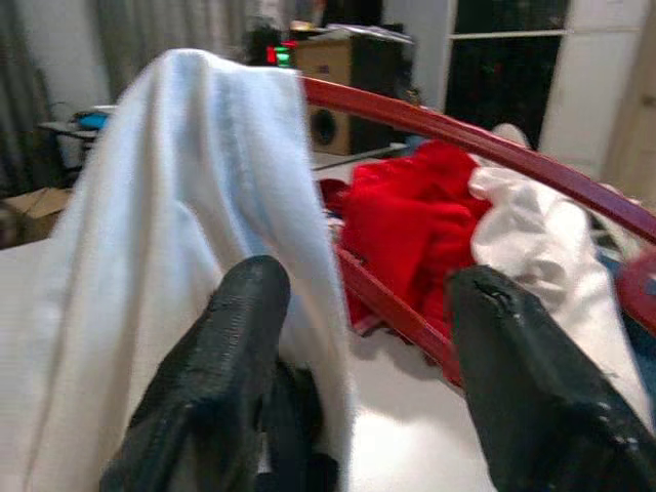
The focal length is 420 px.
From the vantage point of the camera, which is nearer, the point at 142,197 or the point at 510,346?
the point at 510,346

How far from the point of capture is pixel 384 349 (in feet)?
1.317

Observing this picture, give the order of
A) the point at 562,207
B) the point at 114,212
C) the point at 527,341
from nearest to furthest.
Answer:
the point at 527,341
the point at 114,212
the point at 562,207

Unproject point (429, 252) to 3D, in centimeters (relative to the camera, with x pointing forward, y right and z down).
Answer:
(37.9, 9.1, 0.6)

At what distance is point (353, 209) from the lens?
0.415 metres

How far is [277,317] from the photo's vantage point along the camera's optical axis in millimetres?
85

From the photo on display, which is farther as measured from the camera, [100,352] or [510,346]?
[100,352]

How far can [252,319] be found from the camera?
7.1 cm

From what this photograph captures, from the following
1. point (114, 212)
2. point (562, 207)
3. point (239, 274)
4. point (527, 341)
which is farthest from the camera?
point (562, 207)

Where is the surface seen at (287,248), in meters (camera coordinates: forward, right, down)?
(0.107, -0.011, 0.001)

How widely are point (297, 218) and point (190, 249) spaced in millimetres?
30

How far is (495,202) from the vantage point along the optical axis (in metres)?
0.368

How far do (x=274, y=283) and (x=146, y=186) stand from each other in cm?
5.2

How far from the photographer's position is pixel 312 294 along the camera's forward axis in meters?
0.107

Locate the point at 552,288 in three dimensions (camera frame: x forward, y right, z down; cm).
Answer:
(32.9, 17.7, 3.4)

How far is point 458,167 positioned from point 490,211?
12.1cm

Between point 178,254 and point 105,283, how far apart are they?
0.020 meters

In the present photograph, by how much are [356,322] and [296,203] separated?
33.2cm

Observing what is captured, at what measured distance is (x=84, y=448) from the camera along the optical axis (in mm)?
98

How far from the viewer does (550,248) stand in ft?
1.233

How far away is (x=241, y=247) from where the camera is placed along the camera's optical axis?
108mm

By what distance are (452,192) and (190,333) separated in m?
0.406

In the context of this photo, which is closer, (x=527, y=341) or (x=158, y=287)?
(x=527, y=341)
